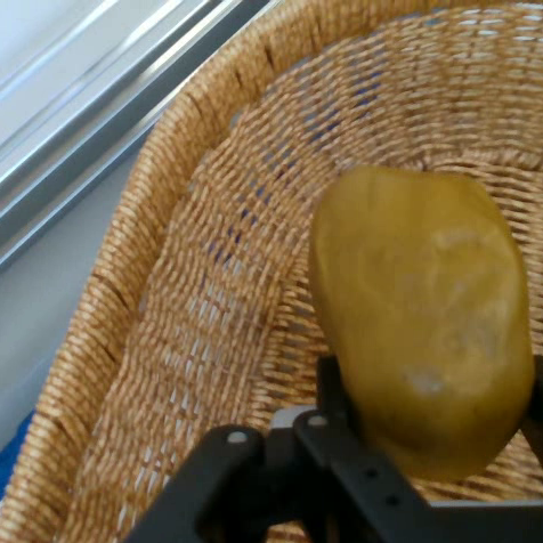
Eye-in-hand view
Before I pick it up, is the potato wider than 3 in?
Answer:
Nope.
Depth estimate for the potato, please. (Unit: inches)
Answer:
6.1
